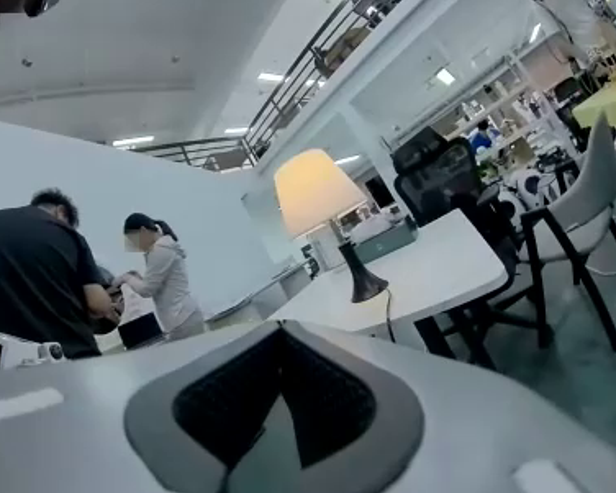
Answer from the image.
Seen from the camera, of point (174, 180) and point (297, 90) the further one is point (297, 90).
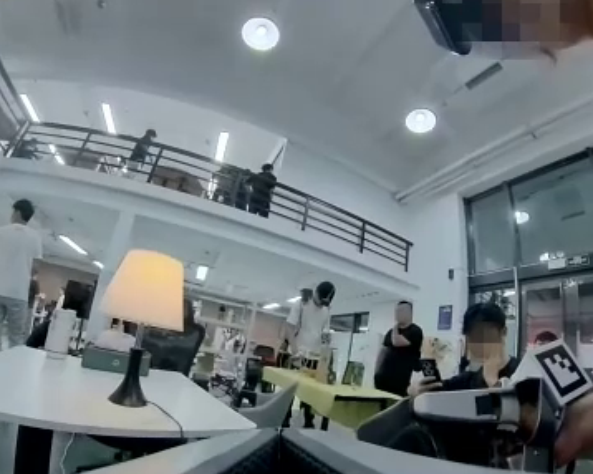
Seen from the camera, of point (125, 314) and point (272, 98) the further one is point (272, 98).
